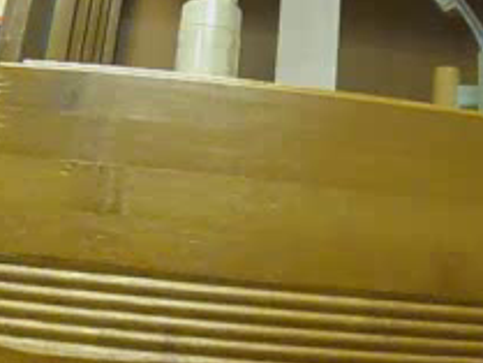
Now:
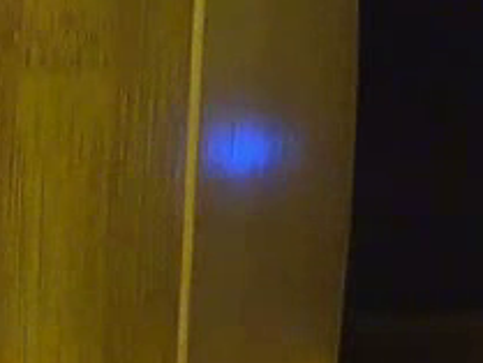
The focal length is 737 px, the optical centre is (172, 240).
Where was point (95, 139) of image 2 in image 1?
out of view
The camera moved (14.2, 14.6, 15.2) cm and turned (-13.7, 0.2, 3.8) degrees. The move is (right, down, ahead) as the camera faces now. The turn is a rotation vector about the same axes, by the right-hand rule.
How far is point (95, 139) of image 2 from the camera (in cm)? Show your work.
Same point in image 1: out of view, so can't triangulate
Depth by eye ≈ 15.2 cm
